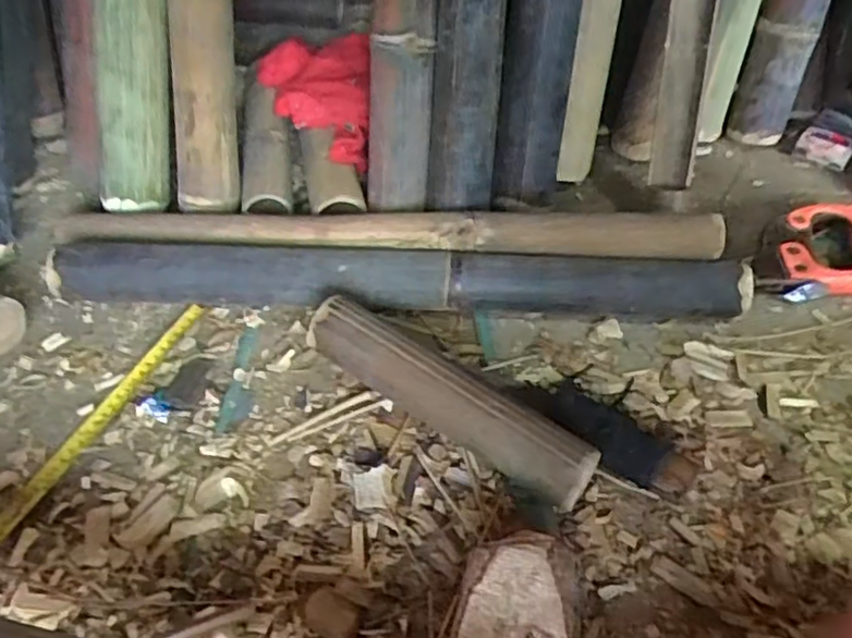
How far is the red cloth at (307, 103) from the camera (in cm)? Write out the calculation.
Opposite edges: (361, 32), (361, 175)
True size ≈ 16.2 cm
Size in pixels = 175 - 32 = 143 px
Focal length ≈ 710 px
Depth = focal length · true size / size in pixels = 710 · 16.2 / 143 = 80.4 cm
